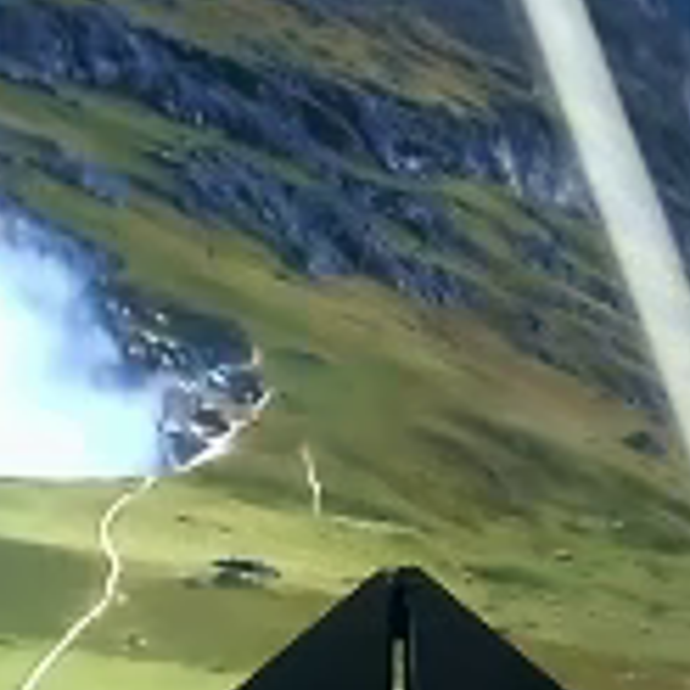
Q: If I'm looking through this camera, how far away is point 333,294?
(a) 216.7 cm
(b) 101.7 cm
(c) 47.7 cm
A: c
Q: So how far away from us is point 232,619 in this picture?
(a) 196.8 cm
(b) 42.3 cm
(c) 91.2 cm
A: b
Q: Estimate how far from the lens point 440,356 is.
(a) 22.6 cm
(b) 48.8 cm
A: b
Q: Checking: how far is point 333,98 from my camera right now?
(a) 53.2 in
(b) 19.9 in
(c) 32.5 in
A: b
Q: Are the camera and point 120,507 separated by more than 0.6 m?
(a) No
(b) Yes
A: a
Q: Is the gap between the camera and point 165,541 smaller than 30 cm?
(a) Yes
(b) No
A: b
